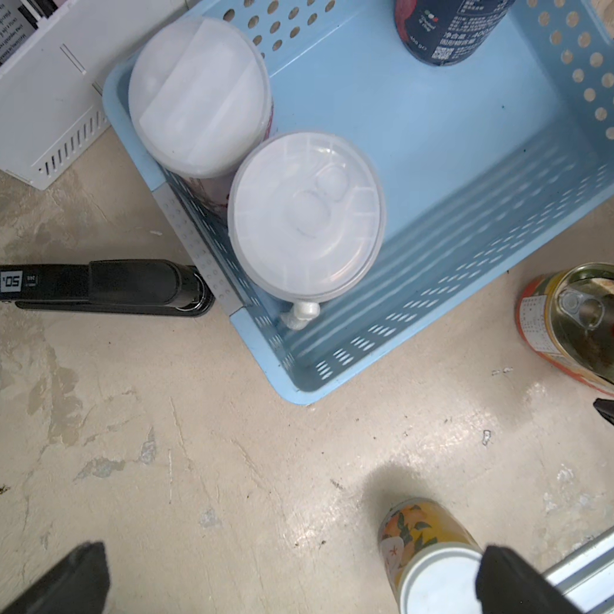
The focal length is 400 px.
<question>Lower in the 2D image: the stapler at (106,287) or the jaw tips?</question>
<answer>The jaw tips</answer>
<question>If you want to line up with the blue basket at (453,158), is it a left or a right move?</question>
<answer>Right</answer>
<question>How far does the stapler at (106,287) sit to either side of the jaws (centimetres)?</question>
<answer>Left by 12.2 centimetres</answer>
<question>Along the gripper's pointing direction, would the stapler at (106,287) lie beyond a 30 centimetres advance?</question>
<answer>Nope</answer>
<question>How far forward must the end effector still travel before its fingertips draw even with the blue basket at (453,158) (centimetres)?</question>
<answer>Approx. 25.8 centimetres</answer>
